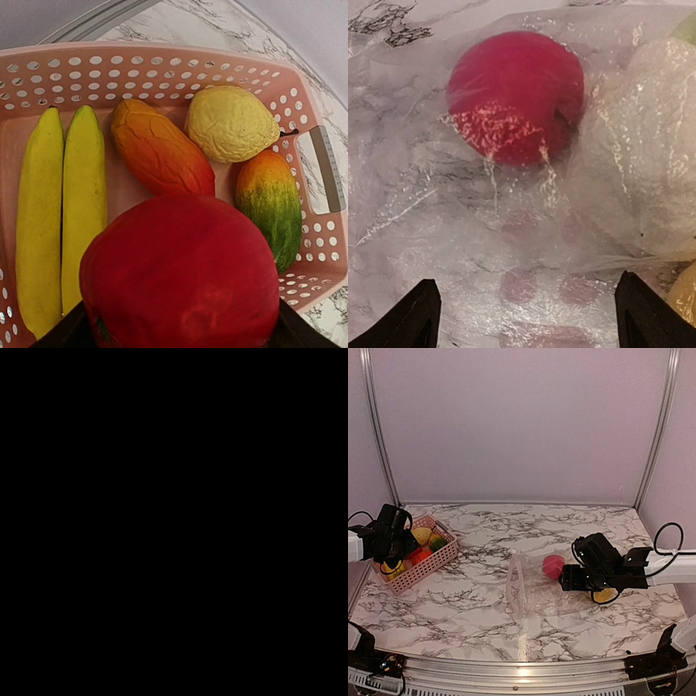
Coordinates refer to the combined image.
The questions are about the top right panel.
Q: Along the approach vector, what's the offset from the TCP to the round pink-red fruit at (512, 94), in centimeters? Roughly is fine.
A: 7 centimeters
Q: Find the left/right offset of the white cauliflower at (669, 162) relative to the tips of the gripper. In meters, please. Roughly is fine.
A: right by 0.06 meters
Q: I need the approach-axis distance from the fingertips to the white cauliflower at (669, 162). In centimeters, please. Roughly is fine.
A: 3 centimeters
